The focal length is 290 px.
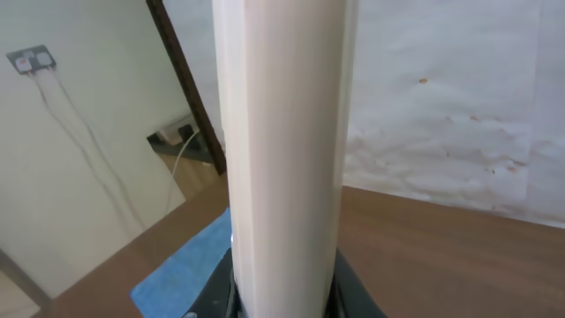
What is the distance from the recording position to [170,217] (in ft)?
2.852

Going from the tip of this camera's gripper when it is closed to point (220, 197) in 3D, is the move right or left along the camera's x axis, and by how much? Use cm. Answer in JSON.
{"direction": "left", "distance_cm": 18.4}

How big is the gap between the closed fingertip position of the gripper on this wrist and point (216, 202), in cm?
78.8

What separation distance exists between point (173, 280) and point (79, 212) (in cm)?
110.4

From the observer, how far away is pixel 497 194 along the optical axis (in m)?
0.489

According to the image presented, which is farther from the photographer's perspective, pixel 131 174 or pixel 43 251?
pixel 131 174

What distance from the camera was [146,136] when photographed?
1.618m

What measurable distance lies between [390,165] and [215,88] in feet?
1.870

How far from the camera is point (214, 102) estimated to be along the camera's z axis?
0.938 m

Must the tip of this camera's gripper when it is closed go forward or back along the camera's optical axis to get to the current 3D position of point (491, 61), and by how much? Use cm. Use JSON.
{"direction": "forward", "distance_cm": 30.6}

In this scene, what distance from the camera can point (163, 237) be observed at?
791mm

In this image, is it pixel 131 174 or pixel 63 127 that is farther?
pixel 131 174

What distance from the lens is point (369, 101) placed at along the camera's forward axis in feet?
1.851

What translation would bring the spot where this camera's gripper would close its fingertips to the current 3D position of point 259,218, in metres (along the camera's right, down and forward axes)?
(-0.004, -0.019, -0.043)

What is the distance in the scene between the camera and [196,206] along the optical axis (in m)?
0.877

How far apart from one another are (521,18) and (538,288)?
0.355 meters

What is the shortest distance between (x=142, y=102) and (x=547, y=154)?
1.656 metres

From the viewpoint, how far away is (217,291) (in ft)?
0.217

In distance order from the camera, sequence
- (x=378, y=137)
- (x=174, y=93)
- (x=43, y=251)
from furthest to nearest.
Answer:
1. (x=174, y=93)
2. (x=43, y=251)
3. (x=378, y=137)

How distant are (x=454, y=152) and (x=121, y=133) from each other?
153.7 cm

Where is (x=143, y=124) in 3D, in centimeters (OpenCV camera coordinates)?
(-76.3, -20.2, 159.8)

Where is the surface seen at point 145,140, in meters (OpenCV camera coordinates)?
(-0.761, -0.120, 1.616)

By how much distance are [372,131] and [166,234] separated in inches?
23.71

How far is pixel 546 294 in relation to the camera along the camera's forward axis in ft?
1.238

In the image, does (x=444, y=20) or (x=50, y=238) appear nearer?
(x=444, y=20)

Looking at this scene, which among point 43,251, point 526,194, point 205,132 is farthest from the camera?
point 43,251

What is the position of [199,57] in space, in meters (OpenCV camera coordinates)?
(-0.247, -0.312, 0.870)
